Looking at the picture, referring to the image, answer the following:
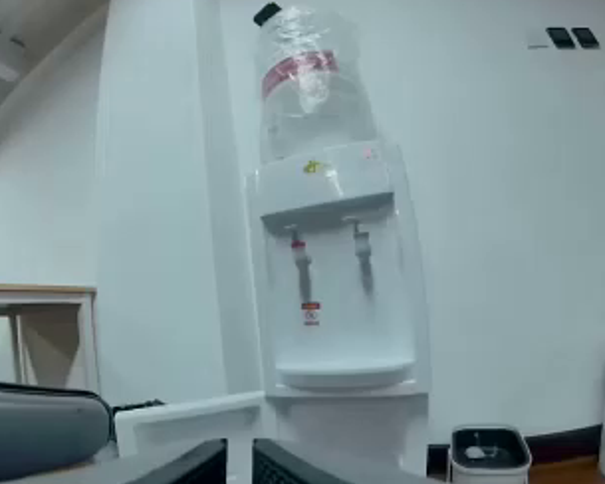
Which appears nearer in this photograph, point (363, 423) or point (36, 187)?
point (363, 423)

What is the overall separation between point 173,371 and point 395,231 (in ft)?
2.213

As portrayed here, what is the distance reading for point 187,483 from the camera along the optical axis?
2.62 inches

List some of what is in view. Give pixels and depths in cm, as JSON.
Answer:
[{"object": "door", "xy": [185, 427], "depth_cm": 41.4}]

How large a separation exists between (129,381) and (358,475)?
0.952 m

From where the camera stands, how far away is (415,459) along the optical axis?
0.436 m

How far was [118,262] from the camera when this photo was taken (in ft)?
2.790

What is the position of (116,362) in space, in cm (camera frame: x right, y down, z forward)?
(-59.5, 37.9, 78.6)

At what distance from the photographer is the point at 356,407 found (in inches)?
18.15

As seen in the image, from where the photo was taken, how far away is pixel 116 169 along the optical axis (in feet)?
3.031

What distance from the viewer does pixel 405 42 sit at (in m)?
0.997

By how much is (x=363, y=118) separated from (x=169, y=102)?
0.653 meters

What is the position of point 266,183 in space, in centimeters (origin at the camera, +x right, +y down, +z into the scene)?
(-6.4, -11.0, 55.6)

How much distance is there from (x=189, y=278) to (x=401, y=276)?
21.59 inches

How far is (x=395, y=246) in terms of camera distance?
506 mm

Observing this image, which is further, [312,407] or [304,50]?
[304,50]

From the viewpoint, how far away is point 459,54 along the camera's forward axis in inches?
37.06

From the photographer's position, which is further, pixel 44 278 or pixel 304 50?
pixel 44 278
